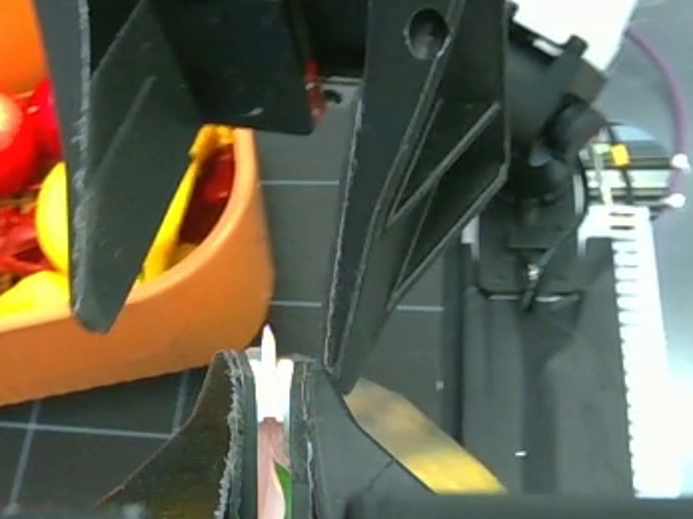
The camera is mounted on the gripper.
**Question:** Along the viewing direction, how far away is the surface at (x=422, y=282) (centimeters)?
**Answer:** 56.7 cm.

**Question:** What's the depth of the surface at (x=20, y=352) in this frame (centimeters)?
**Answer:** 43.7 cm.

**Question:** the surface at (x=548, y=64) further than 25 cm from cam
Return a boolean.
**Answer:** True

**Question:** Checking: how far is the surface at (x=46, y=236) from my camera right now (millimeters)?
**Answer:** 472 mm.

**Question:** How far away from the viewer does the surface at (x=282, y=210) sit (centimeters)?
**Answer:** 60.8 cm.

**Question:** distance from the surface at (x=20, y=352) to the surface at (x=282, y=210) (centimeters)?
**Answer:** 23.8 cm.

